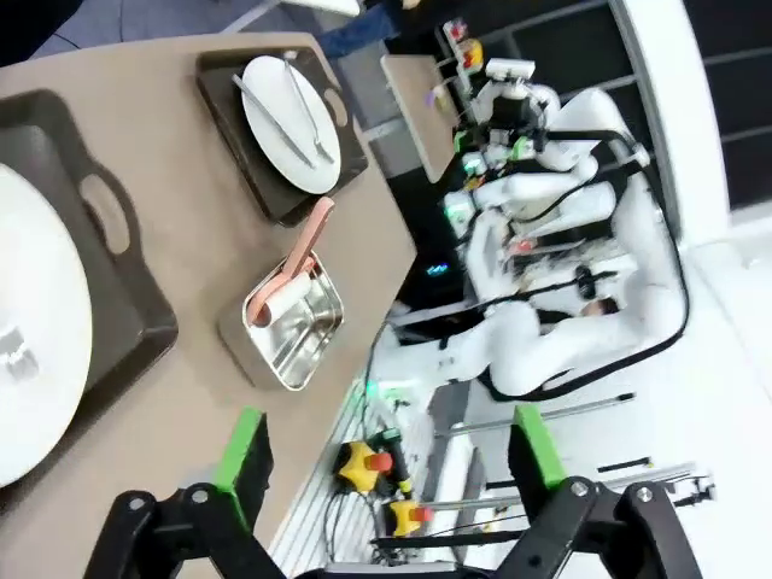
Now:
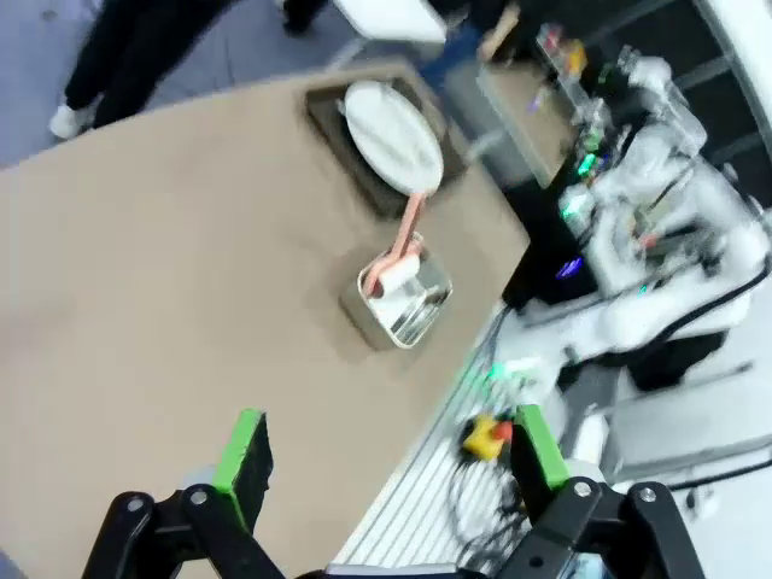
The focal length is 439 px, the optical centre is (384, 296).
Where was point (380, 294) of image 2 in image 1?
[266, 322]
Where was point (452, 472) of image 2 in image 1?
[327, 503]
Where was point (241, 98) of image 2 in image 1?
[125, 55]
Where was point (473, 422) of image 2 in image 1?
[348, 449]
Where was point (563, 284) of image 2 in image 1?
[428, 285]
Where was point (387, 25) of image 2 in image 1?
out of view
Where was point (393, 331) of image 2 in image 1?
[276, 365]
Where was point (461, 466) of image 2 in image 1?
[335, 497]
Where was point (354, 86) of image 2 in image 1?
[257, 58]
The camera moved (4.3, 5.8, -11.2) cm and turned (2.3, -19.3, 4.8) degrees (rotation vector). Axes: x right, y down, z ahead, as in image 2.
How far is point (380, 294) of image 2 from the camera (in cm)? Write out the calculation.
Match in image 1: (266, 322)
Lens distortion: small
Corrected for the turn = (266, 322) rotated by (-2.3, 19.3, -4.8) degrees = (420, 342)
Parallax in y = 342 - 294 = 48 px
Pixels from centre = 342 - 296 = 46 px
Depth = (focal length · move down - pixels from centre · move ahead) / parallax = (439 · 5.8 - 46 · (-11.2)) / 48 = (2546.2 - (-515.2)) / 48 = 3061.4 / 48 = 63.8 cm
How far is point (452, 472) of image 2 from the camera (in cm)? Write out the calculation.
Match in image 1: (327, 503)
Lens distortion: too large to triangulate
Estimated depth ≈ 85.4 cm
